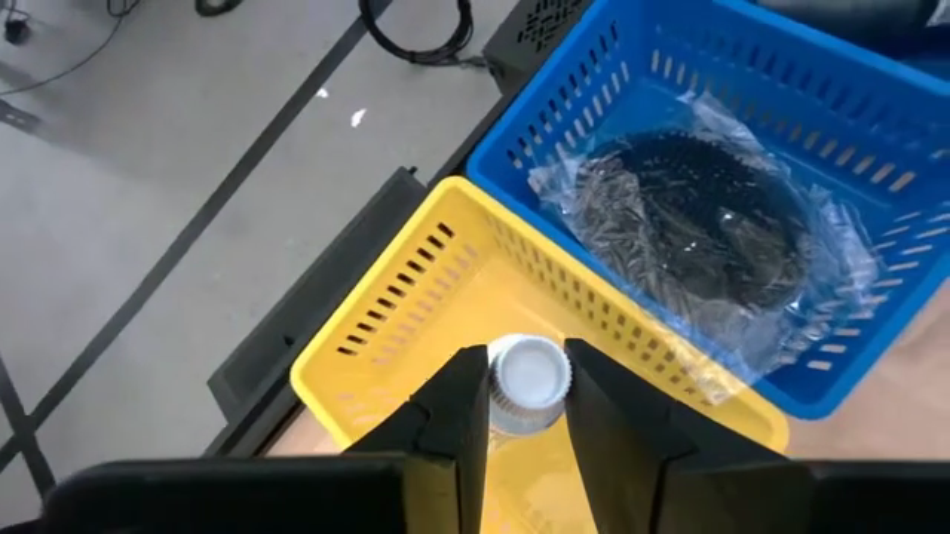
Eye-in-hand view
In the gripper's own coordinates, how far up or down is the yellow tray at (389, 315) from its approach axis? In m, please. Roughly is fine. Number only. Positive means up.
-0.04
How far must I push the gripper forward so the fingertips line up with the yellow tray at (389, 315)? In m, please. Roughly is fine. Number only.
0.10
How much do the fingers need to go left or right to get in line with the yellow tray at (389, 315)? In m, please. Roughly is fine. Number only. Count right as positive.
-0.05
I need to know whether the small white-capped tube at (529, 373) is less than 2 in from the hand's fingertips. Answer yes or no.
yes
